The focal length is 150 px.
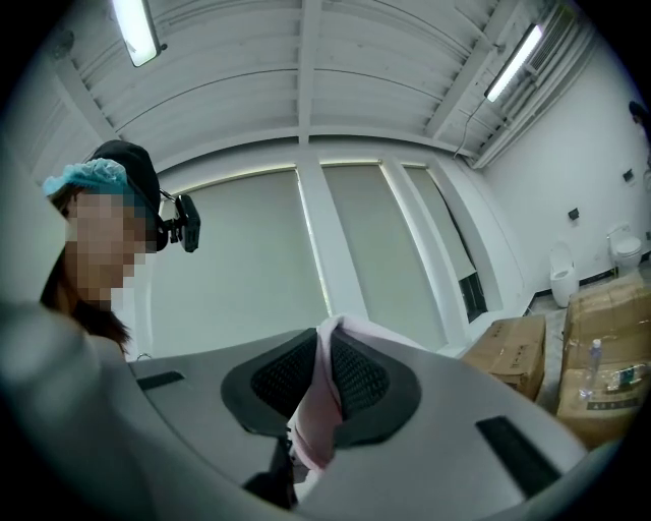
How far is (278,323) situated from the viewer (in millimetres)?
1023

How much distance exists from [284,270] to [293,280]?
0.348 feet

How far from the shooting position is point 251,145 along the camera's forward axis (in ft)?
4.214

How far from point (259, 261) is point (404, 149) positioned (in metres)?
2.073

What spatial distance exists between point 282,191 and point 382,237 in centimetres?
102.6

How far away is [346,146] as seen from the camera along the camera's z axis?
1.430 m

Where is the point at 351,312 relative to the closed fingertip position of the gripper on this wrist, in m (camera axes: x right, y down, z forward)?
(0.157, 0.312, 0.838)

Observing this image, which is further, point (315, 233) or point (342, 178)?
point (342, 178)

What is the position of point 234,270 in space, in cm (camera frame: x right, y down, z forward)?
(-72.7, 11.2, 109.0)

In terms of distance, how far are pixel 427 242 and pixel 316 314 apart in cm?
115.2

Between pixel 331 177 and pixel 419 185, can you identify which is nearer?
pixel 331 177

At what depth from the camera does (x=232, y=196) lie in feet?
4.201

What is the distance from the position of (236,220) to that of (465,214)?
2470 millimetres

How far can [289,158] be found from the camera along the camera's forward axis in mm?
1301

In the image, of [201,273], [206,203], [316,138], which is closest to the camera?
[201,273]

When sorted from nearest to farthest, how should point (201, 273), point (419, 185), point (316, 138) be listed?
point (201, 273) → point (316, 138) → point (419, 185)

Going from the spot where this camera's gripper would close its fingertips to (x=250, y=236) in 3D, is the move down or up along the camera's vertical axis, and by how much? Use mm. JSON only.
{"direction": "up", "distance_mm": 212}

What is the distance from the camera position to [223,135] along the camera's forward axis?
41.43 inches

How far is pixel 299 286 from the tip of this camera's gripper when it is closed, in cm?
105.5

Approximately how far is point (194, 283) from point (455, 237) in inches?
104.54

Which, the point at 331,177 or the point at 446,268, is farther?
the point at 331,177

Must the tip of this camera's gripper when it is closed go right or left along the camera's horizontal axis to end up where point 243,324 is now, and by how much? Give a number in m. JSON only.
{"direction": "left", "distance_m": 0.603}

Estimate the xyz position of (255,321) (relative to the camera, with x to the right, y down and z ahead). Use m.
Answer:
(-0.519, 0.470, 1.002)

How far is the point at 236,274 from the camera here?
1.084 m

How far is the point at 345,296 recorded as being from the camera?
97.3cm

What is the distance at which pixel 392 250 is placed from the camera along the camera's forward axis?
51.45 inches

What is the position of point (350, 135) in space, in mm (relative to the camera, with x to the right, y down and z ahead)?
(259, -1382, 1505)
